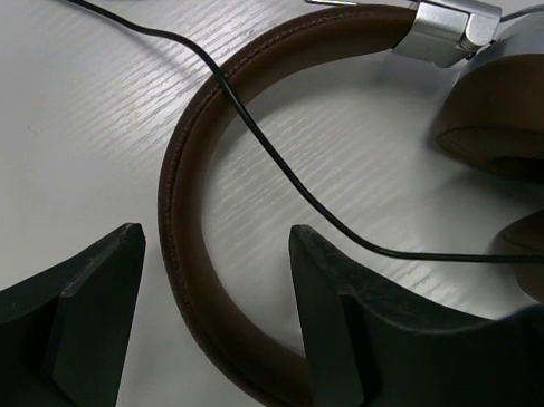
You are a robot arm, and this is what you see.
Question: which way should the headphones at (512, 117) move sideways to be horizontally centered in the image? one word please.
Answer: left

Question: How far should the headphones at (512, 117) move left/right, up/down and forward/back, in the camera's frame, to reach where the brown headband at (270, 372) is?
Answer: left by 6.5 centimetres / down by 8.4 centimetres / forward by 3.0 centimetres

